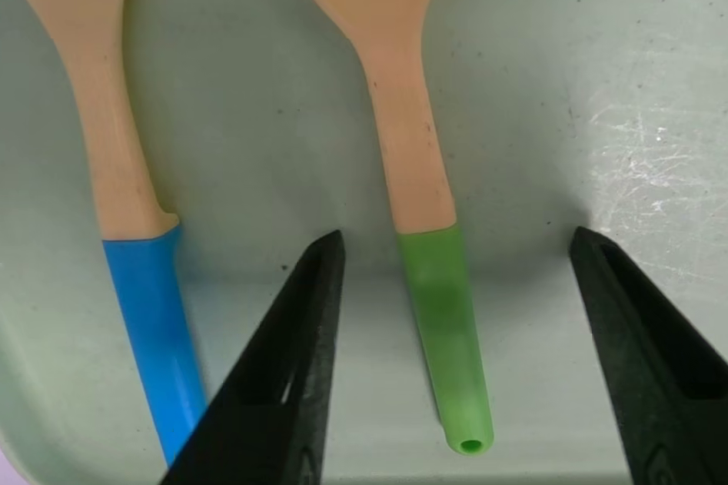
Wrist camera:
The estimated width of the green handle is 14 mm.
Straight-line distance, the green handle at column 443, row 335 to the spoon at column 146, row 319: 69 mm.
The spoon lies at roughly 114 mm from the camera.
